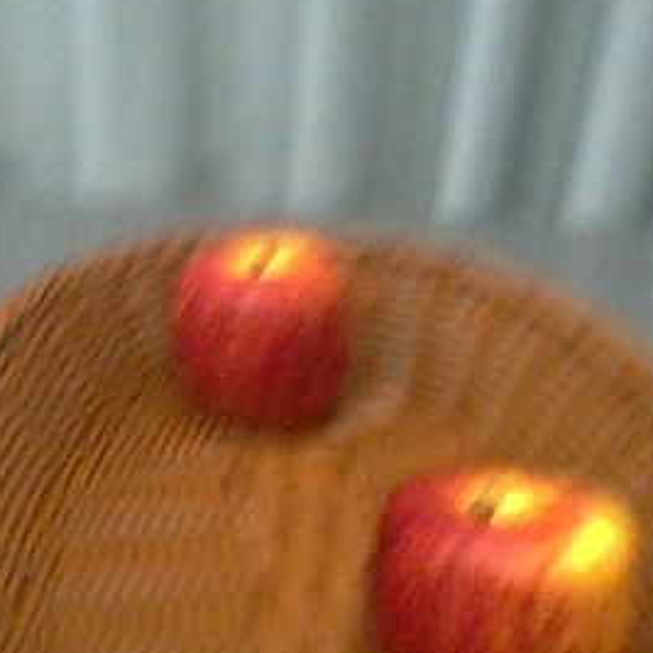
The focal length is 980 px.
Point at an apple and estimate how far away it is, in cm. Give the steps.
Location: (505, 585)
Opposite edges: (371, 592), (634, 624)
Size in pixels = √((634 − 371)² + (624 − 592)²) = 265 px
Physical size ≈ 6.4 cm
Distance = focal length × physical size / size in pixels = 980 × 6.4 / 265 = 23.7 cm
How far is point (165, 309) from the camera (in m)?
0.400
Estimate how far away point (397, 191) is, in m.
0.678
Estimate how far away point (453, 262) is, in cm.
39.1
